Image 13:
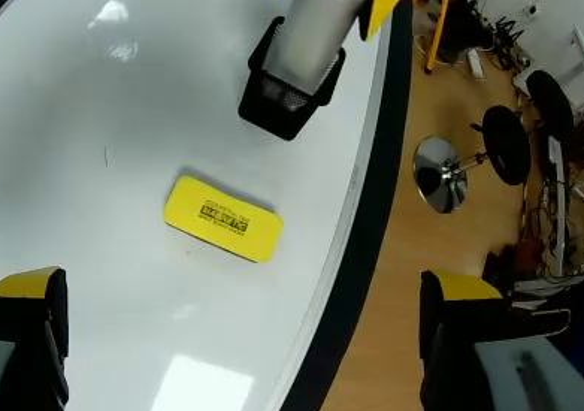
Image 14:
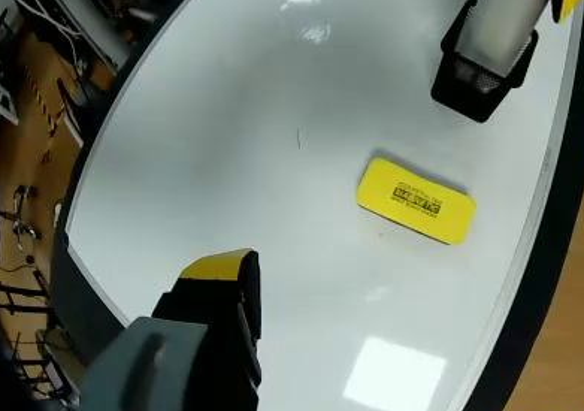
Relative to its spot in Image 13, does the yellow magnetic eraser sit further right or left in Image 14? right
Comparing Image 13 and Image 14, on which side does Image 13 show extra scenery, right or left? right
